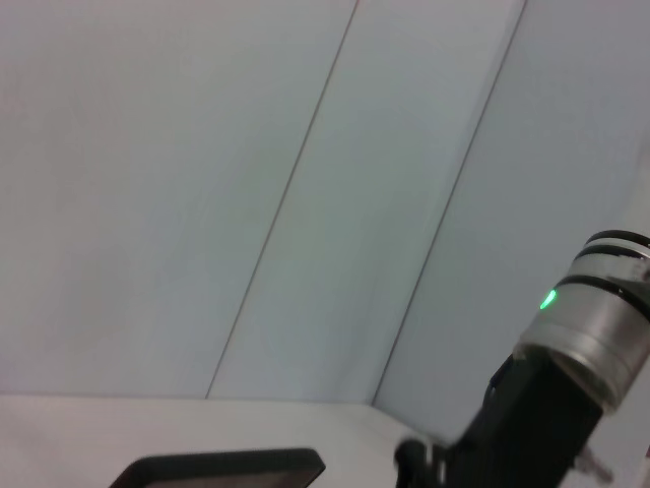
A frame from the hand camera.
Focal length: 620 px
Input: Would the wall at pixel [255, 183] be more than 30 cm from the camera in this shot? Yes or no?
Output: yes
